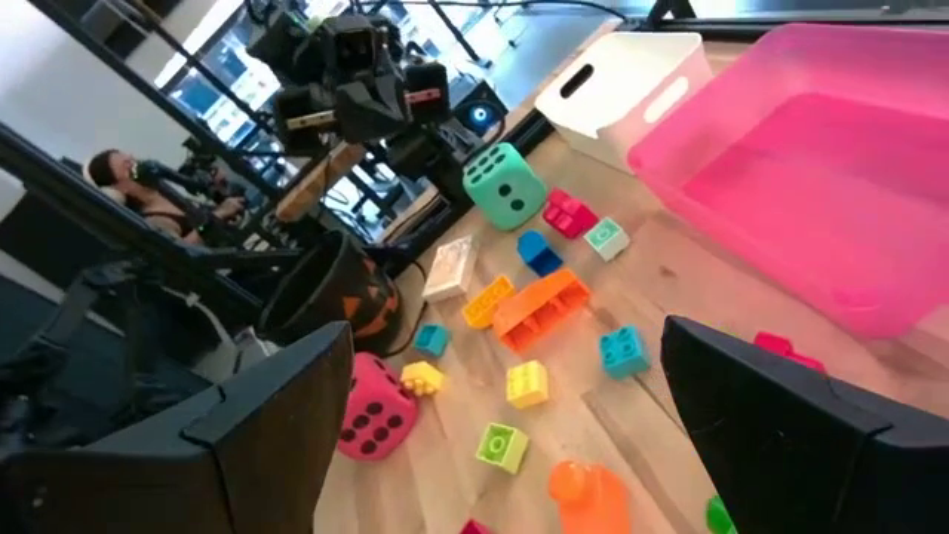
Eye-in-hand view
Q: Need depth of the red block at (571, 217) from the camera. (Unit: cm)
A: Around 52.8cm.
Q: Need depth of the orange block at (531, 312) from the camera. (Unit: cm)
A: Around 46.4cm.
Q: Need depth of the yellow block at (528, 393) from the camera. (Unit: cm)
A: Around 41.7cm.
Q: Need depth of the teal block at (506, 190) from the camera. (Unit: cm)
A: Around 60.0cm.
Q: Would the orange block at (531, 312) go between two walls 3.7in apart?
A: Yes.
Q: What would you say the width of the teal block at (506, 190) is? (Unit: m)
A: Around 0.104m.
